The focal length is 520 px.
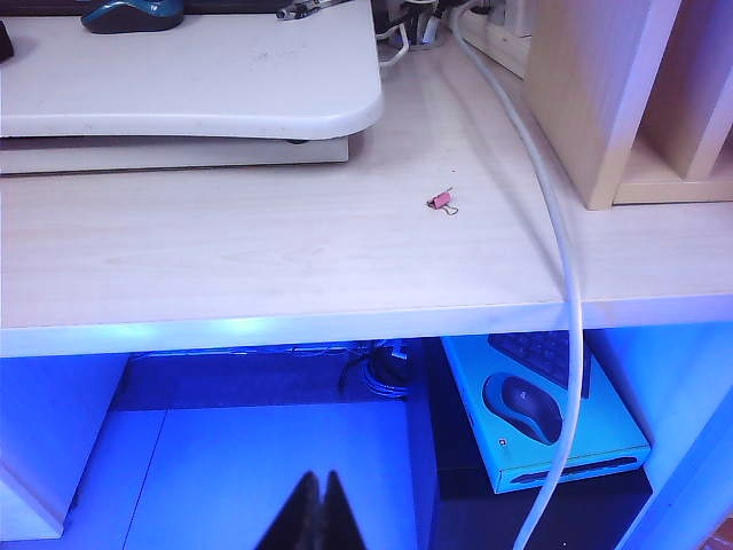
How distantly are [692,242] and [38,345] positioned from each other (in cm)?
40.4

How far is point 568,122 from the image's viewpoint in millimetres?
389

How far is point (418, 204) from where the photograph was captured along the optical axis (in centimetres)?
37.2

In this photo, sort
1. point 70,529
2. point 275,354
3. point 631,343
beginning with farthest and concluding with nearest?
1. point 275,354
2. point 70,529
3. point 631,343

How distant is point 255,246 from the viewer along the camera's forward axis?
34.1cm

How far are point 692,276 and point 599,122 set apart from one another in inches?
4.46

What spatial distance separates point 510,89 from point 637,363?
0.956 feet

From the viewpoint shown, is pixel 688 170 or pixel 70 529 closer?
pixel 688 170

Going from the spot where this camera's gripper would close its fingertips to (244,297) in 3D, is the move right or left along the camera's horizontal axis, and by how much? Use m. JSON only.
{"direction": "left", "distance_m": 0.067}

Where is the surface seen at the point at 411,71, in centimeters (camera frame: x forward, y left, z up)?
(55.2, -4.1, 21.3)

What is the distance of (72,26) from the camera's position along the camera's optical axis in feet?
1.721

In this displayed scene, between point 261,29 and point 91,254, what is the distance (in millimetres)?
286

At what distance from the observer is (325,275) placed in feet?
1.051

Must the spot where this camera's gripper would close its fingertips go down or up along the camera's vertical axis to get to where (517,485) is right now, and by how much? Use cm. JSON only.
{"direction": "down", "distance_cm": 15.7}

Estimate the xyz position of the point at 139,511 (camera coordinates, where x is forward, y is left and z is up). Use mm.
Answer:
(821, 367, -374)

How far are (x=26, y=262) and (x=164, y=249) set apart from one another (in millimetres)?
86

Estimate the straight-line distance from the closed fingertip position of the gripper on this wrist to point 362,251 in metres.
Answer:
0.245

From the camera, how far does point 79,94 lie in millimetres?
402

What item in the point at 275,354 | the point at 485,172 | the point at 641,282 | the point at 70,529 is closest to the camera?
the point at 641,282

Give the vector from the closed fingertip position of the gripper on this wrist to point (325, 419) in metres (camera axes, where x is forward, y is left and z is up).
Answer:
(0.831, 0.075, -0.223)

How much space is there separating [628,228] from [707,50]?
0.118 meters

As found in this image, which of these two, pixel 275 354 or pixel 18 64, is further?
pixel 275 354

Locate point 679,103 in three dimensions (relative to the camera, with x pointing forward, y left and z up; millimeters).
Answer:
(352, -206, 114)

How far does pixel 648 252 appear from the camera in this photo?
1.076 feet

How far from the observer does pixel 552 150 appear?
42.1 centimetres

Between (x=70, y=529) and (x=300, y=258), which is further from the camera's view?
(x=70, y=529)

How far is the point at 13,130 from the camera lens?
38.0 centimetres
